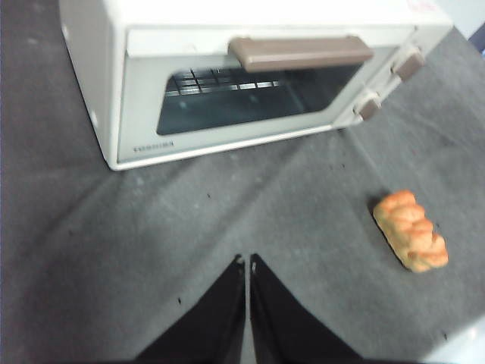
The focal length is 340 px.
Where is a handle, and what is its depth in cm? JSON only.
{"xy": [301, 53], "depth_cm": 26.7}
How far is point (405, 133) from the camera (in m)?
0.596
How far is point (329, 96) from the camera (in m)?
0.428
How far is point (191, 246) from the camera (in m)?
0.362
